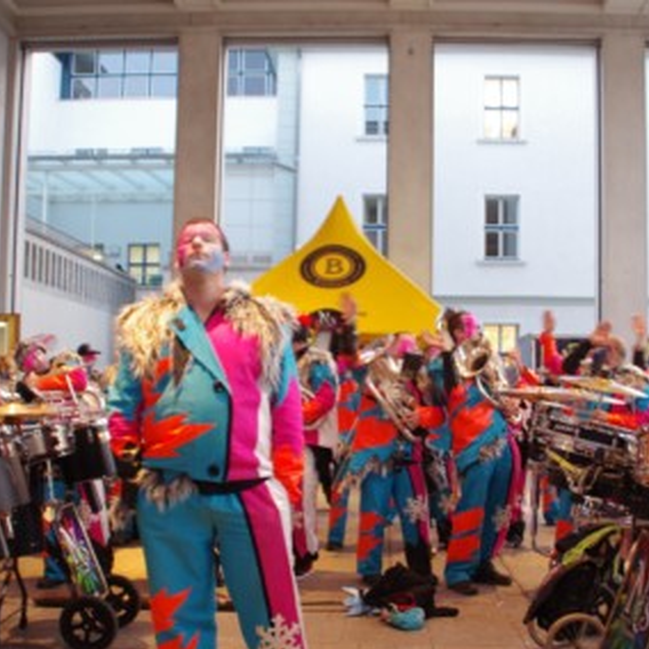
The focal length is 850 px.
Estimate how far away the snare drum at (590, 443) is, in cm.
310.0
